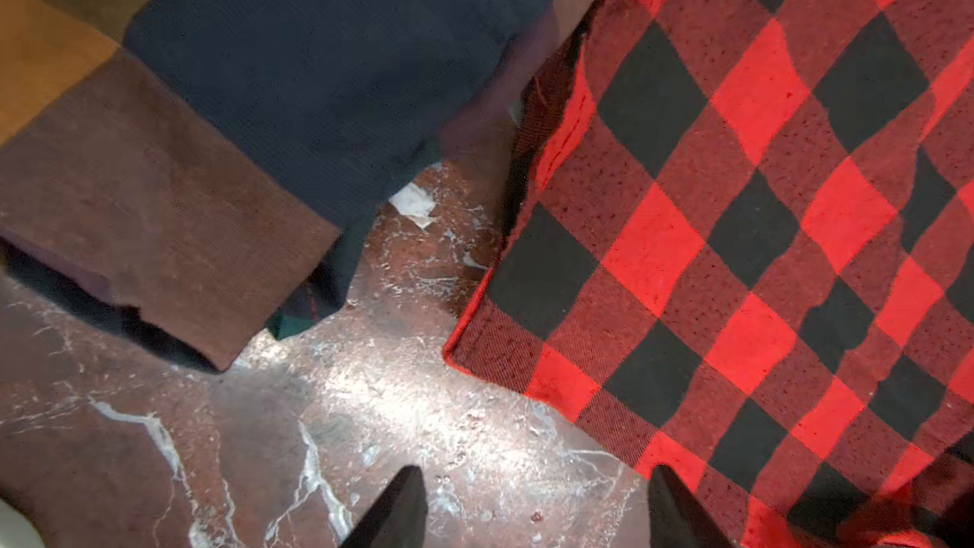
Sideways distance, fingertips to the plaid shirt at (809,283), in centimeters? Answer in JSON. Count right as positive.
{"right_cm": 13.9}
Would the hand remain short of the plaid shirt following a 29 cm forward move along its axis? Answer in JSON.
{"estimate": false}
